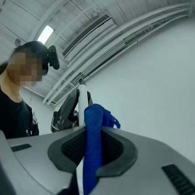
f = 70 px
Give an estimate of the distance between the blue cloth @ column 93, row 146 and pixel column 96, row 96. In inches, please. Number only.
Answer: 47.4
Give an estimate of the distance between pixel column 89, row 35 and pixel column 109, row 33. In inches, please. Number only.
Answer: 15.6
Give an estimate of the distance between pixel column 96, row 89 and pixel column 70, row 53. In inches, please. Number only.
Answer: 38.6
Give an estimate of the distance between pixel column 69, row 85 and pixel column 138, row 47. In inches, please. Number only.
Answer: 89.0
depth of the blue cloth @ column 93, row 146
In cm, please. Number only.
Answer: 8.1
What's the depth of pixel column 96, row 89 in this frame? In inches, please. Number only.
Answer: 54.5
